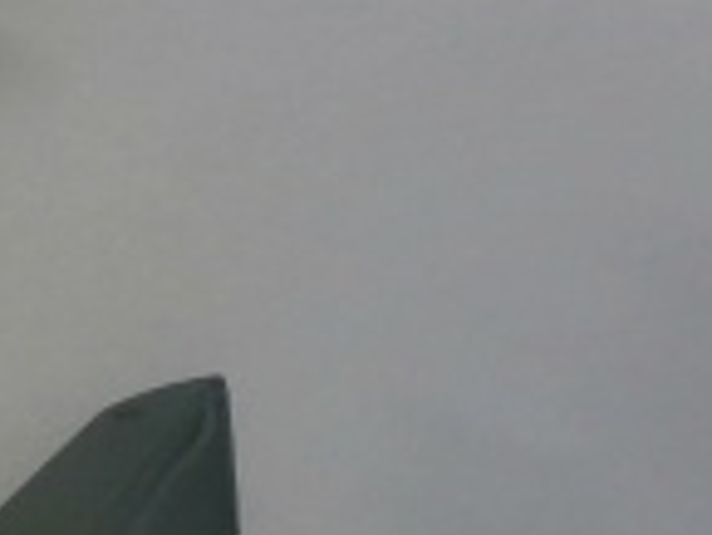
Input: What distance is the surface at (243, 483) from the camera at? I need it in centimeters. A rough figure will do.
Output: Approximately 17cm
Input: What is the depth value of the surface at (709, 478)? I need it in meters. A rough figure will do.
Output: Approximately 0.15m
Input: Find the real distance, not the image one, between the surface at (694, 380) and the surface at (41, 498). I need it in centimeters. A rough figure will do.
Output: Approximately 11cm
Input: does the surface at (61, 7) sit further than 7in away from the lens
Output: Yep
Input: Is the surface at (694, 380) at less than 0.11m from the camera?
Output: Nope
